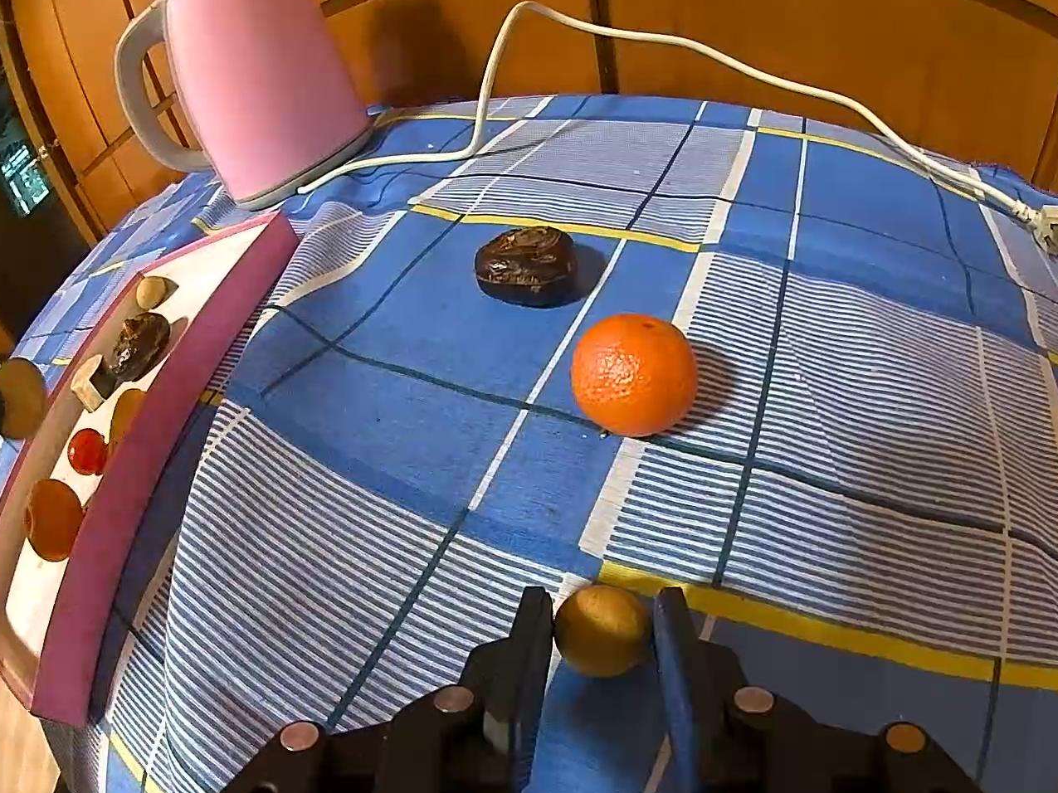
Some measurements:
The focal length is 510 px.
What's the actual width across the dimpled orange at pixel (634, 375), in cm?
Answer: Around 3.8 cm
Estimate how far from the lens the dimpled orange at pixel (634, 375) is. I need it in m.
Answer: Around 0.145 m
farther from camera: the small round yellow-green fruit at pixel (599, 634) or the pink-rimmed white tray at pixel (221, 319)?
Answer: The pink-rimmed white tray
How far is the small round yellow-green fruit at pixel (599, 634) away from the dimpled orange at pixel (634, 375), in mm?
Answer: Around 73 mm
